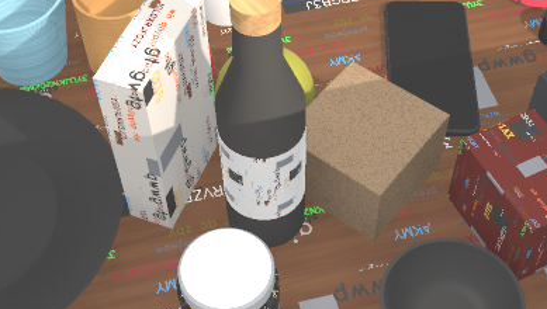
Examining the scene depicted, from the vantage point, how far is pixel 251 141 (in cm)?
57.2

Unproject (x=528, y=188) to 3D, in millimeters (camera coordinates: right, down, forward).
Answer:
(175, 24, 615)

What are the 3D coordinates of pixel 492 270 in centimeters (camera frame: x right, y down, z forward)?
(15.7, 8.3, 64.0)

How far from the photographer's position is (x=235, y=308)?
0.544 meters

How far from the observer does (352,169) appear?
0.642 metres

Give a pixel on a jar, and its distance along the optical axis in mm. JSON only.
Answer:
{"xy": [229, 299], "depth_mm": 547}

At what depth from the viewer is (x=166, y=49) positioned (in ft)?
1.903

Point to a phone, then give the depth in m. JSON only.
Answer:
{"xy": [433, 59], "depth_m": 0.778}

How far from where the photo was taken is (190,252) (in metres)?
0.568

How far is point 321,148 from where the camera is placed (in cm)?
65.4

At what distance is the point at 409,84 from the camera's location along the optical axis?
0.762 metres

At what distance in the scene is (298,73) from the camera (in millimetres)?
696
